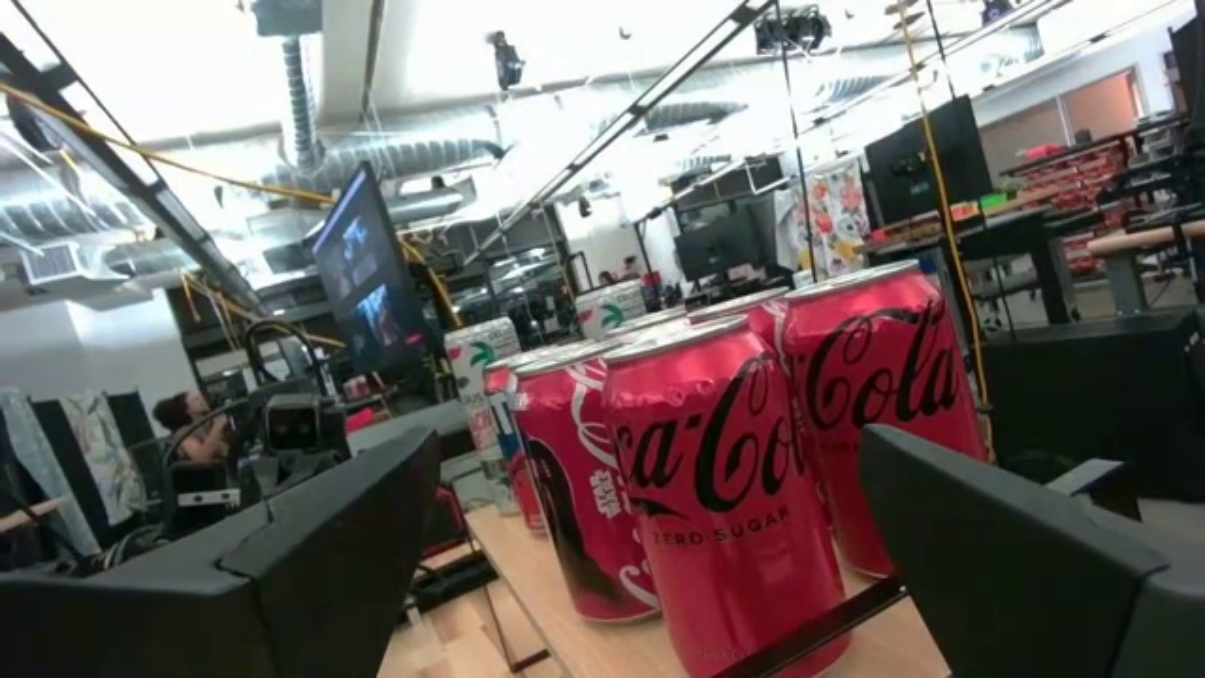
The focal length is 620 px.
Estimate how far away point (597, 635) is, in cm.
27.7
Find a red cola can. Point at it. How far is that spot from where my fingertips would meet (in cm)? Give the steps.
Where the fingertips would meet: pixel (659, 447), depth: about 10.9 cm
Red cola can: pixel (718, 473), depth: about 19.2 cm
Ahead = object depth - fingertip depth = 19.2 - 10.9 = 8.3 cm
Right of the fingertips: about 2.6 cm
Down from the fingertips: about 2.2 cm
Distance = sqrt(ahead^2 + right^2 + down^2) = sqrt(8.3^2 + 2.6^2 + 2.2^2) = 9.0 cm
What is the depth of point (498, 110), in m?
4.796
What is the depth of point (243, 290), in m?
4.117
